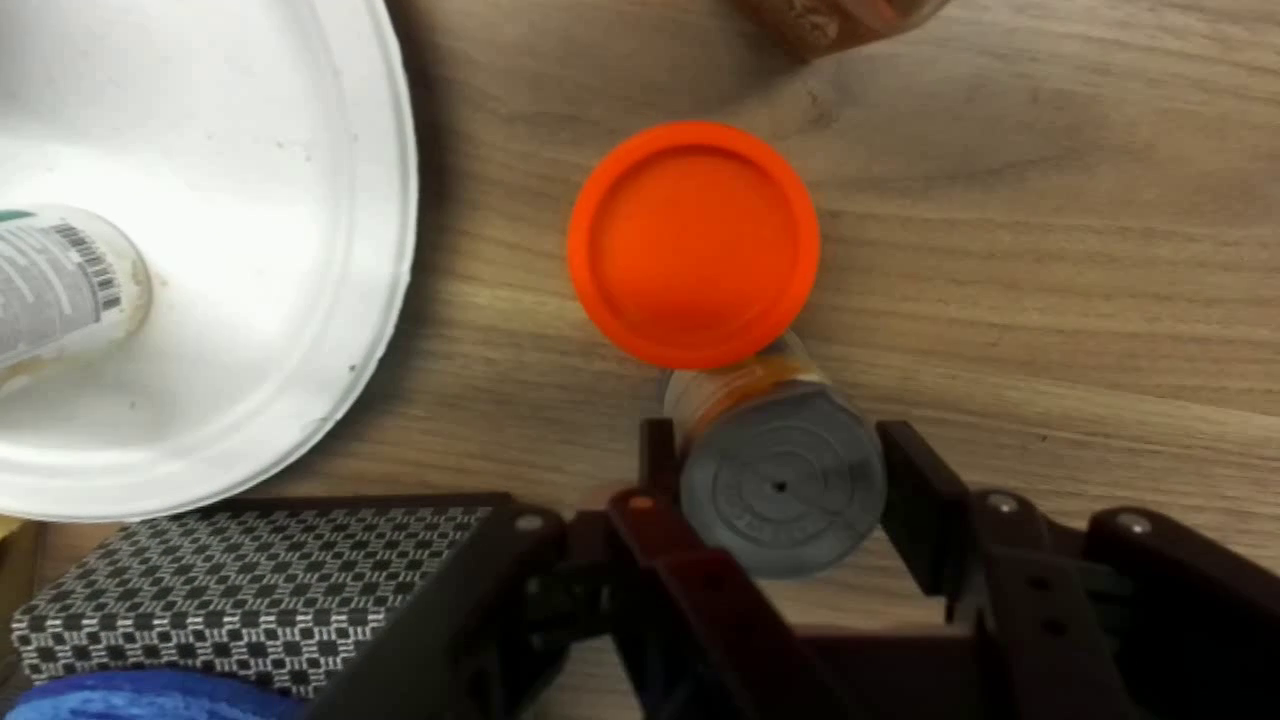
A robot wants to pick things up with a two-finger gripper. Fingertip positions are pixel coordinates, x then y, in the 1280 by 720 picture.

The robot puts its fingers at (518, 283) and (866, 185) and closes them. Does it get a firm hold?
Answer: Yes

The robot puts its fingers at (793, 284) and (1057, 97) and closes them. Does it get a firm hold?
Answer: No

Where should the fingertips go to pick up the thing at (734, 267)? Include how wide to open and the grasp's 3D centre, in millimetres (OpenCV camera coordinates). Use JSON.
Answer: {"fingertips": [[548, 287], [840, 203]], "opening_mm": 73, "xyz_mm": [11, -29, 177]}

